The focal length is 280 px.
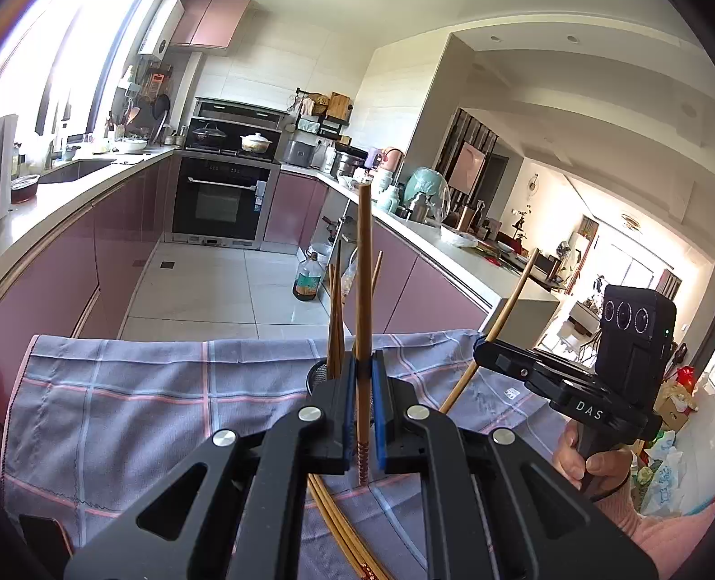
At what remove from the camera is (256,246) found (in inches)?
90.86

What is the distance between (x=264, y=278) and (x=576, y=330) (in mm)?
4719

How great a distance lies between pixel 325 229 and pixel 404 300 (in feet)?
3.516

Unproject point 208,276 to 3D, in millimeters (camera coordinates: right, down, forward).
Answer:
(-1045, -92, 1752)

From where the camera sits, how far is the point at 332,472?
0.067 meters

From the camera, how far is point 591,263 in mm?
4167

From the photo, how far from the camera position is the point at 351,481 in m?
0.256

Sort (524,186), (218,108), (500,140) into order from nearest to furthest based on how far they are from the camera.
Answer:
1. (218,108)
2. (500,140)
3. (524,186)

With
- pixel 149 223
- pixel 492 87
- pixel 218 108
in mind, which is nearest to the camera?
pixel 149 223

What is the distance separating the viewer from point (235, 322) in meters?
1.472

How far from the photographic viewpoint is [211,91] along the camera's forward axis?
178.7 centimetres

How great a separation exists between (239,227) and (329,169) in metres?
0.897

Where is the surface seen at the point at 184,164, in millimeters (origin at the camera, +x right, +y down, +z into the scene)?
(-1322, -954, 1660)

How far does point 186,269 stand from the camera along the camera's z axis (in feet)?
5.630

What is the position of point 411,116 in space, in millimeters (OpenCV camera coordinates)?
(369, -1203, 1634)

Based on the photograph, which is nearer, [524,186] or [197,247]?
[197,247]

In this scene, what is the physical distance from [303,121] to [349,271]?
5.402 feet

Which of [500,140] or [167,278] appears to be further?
[500,140]

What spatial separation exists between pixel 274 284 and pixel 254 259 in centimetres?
40.8

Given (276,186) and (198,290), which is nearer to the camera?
(198,290)

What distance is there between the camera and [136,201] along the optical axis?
1.048 metres

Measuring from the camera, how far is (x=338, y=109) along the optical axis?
2.349 meters

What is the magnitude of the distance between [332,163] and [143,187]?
1503 millimetres
